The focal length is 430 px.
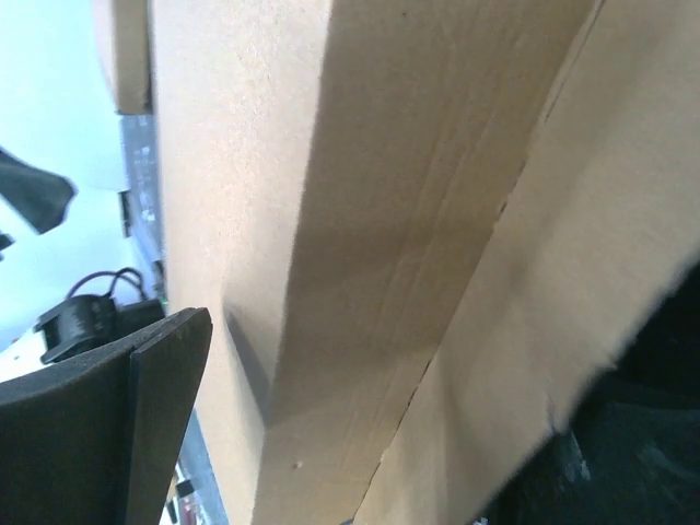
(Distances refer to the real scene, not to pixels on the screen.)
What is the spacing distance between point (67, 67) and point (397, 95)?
73.9 centimetres

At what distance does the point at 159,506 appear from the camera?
0.111m

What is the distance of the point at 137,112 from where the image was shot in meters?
0.492

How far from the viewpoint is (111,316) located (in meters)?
0.535

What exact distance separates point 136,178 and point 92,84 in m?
0.158

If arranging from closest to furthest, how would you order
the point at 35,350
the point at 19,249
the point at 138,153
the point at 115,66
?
the point at 115,66 → the point at 35,350 → the point at 138,153 → the point at 19,249

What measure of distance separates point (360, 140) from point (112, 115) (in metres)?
0.756

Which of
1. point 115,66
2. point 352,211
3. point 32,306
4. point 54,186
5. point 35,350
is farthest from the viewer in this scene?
point 32,306

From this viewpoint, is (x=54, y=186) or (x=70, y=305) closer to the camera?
(x=54, y=186)

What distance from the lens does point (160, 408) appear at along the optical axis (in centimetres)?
10.9

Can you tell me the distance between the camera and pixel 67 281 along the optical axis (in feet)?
2.636

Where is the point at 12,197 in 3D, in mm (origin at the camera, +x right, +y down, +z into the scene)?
(-257, -52, 323)

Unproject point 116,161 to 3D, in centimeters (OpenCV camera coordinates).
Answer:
(-40.3, -18.1, 73.3)

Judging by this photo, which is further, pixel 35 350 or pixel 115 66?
pixel 35 350

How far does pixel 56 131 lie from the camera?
66.1cm

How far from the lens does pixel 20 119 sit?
0.628 meters

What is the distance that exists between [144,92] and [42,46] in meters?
0.259

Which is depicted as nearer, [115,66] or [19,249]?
[115,66]

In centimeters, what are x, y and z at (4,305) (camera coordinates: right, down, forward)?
(-62.0, 7.0, 76.2)

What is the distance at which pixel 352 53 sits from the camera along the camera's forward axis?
2.70 inches

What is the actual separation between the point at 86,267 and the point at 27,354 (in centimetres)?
34.9

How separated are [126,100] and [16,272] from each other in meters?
0.473

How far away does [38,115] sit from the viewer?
637mm
